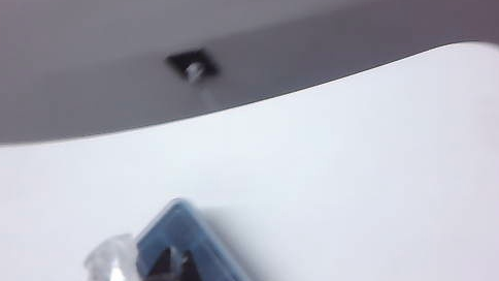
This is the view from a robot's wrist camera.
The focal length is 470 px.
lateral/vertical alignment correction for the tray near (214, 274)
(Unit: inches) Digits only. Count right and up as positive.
(+0.1, -8.5)
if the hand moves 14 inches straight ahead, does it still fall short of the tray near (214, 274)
no
